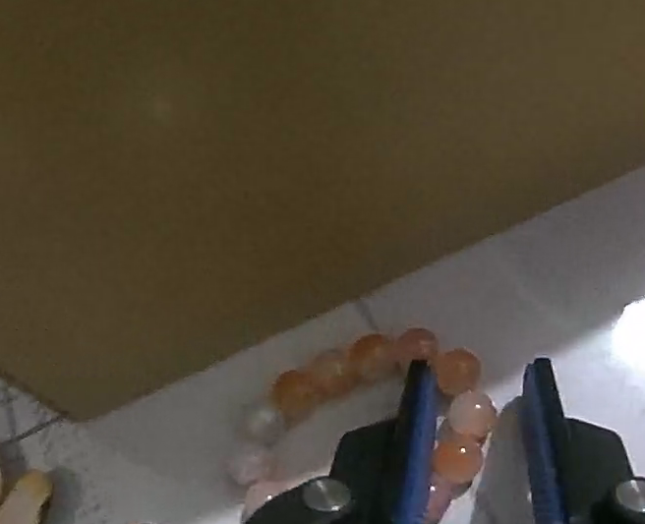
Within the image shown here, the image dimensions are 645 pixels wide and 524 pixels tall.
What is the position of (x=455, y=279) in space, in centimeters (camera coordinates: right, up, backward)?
(3.2, -0.4, -14.3)

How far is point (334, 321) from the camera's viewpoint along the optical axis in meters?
0.143

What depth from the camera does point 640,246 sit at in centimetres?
13.8

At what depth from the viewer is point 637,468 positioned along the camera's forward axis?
11.1cm

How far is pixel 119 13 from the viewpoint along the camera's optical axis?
6.6 cm

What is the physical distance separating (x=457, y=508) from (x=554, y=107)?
0.085 meters

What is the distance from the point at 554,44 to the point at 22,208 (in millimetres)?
92

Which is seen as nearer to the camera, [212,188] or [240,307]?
[212,188]

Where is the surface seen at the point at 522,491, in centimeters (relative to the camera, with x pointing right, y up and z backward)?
(4.0, -4.8, -11.5)

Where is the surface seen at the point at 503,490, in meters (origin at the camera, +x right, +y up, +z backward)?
(0.036, -0.048, -0.115)

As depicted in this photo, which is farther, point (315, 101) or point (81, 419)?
point (81, 419)

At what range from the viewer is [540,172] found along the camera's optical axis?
0.130 metres

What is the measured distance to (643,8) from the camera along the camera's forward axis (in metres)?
0.095

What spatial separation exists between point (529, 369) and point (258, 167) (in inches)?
2.60

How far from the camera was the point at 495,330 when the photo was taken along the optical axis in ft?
0.441

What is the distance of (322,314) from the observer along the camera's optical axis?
0.144 meters

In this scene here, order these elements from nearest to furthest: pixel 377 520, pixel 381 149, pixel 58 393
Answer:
pixel 377 520 → pixel 381 149 → pixel 58 393

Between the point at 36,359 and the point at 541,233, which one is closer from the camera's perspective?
the point at 36,359

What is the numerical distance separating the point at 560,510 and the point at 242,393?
82 mm

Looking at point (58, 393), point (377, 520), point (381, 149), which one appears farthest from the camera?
point (58, 393)

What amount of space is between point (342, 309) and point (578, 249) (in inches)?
2.38

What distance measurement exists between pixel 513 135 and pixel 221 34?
2.59 inches

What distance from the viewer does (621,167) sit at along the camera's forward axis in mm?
145
